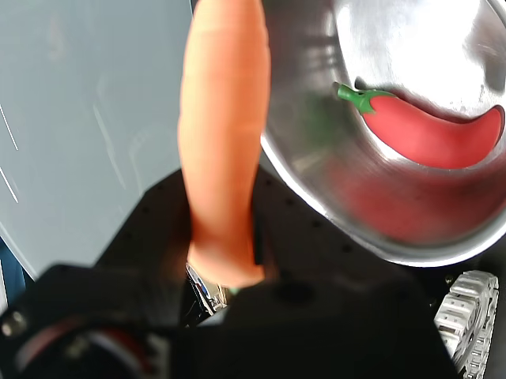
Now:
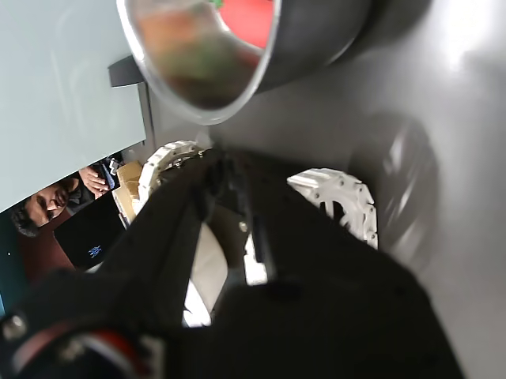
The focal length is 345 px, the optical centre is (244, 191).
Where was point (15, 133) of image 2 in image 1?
[89, 224]
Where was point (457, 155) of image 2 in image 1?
out of view
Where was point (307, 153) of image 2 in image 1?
hidden
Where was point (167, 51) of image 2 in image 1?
[316, 162]
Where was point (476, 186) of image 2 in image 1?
out of view
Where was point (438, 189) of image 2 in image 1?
out of view
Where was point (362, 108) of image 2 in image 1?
hidden
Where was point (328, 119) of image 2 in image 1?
hidden
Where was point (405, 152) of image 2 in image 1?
out of view
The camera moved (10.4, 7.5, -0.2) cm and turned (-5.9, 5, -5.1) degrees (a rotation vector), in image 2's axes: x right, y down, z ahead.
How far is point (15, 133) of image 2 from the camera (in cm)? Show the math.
Match in image 1: (89, 224)
Lens distortion: too large to triangulate
Depth by eye ~ 43.4 cm
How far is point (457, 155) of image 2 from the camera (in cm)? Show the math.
Match in image 1: out of view, so can't triangulate
Depth by eye ~ 18.1 cm
